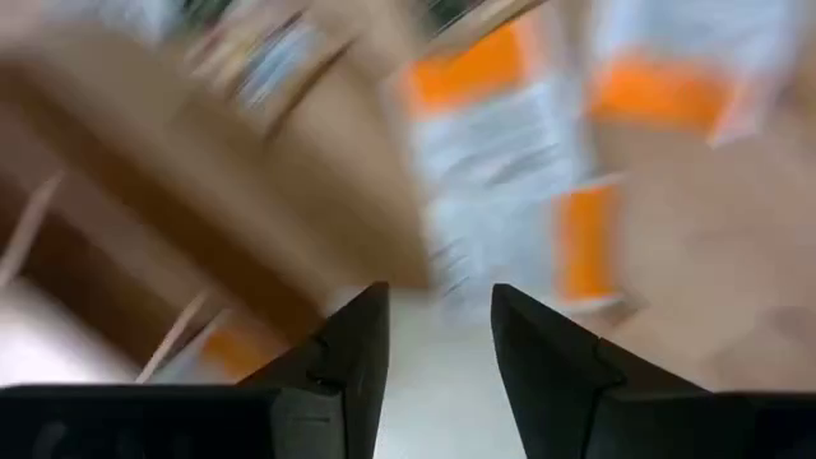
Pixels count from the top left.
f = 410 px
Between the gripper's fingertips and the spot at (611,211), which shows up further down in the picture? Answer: The gripper's fingertips
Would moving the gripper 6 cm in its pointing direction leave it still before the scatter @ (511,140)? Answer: Yes
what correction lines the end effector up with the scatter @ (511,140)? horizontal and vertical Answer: 3.3 cm to the right / 3.2 cm up
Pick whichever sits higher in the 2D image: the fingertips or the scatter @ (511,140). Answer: The scatter @ (511,140)
